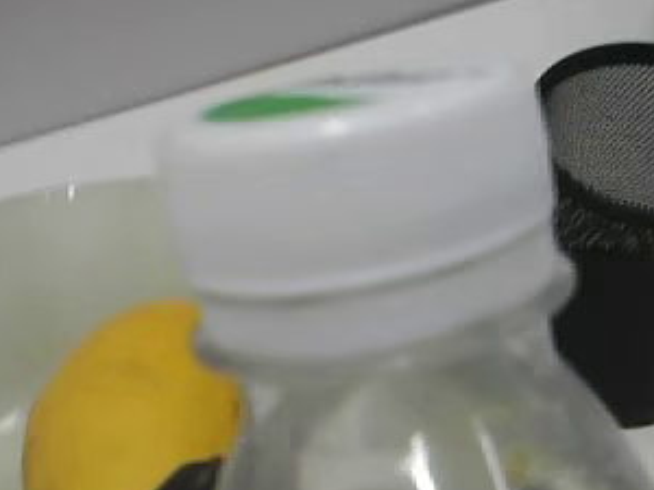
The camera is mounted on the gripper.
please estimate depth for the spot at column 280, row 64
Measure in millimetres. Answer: Approximately 505 mm.
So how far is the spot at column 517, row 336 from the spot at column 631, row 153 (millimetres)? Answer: Best guess: 272 mm.
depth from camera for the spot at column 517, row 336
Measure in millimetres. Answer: Looks like 96 mm.
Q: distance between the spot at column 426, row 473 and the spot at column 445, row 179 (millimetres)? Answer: roughly 25 mm
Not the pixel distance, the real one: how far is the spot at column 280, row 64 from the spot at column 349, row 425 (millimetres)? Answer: About 425 mm, straight-line.
